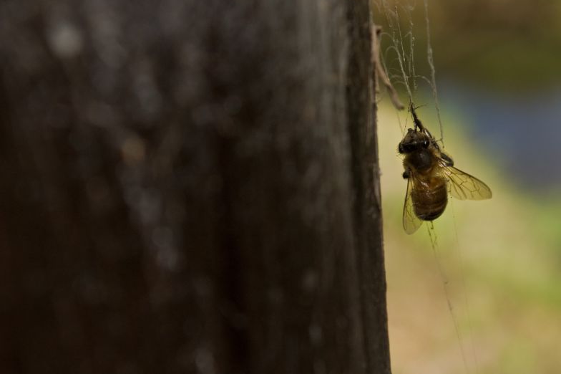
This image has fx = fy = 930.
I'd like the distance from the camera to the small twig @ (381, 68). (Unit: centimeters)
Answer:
14.1 centimeters
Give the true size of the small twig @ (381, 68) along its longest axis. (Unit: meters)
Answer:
0.013 meters
